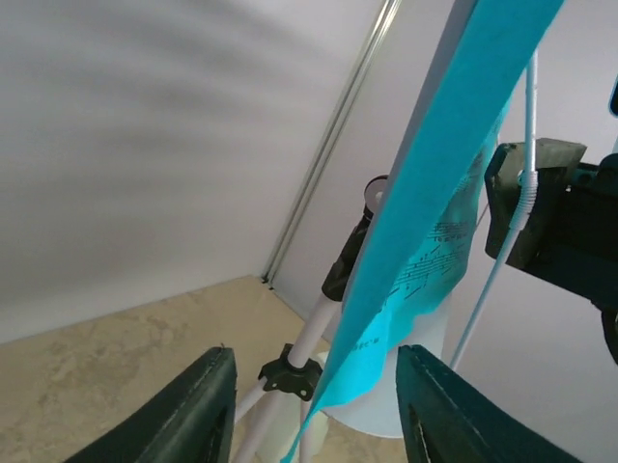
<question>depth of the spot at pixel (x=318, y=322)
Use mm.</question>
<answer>352 millimeters</answer>
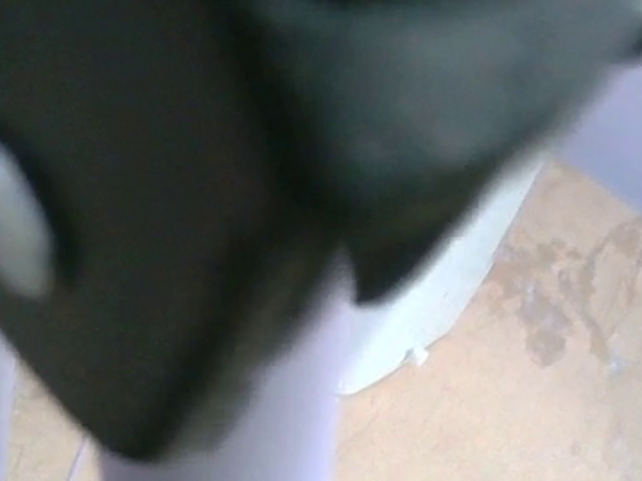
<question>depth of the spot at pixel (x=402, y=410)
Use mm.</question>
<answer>386 millimeters</answer>
